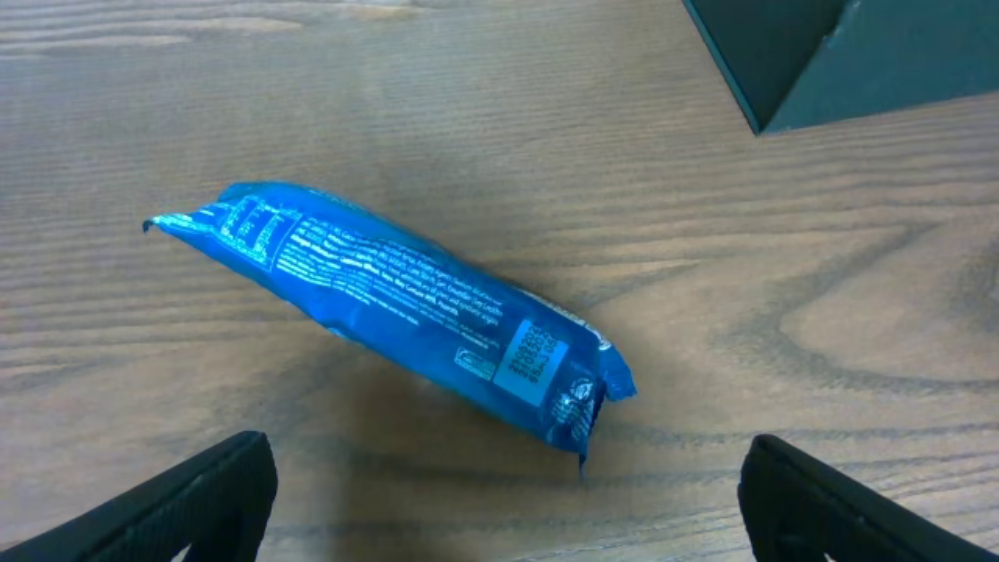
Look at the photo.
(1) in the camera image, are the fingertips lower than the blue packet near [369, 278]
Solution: yes
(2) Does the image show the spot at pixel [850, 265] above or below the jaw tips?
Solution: above
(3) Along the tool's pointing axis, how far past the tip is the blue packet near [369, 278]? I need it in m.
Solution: 0.088
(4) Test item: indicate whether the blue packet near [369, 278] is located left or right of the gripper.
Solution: left
